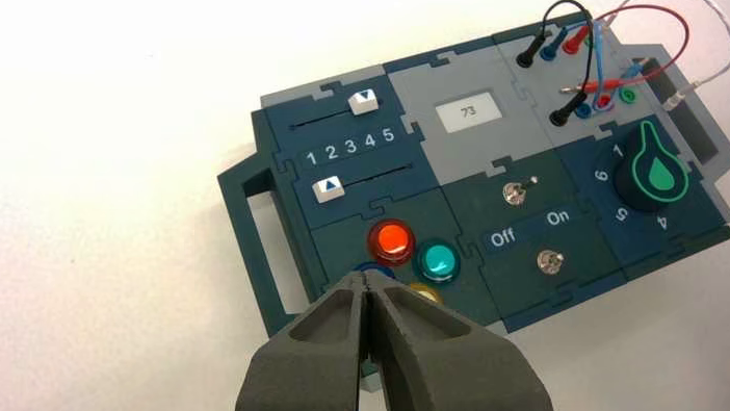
How wide do my fingers need to spread to hold the green knob?
[a] 66 millimetres [b] 47 millimetres
Answer: b
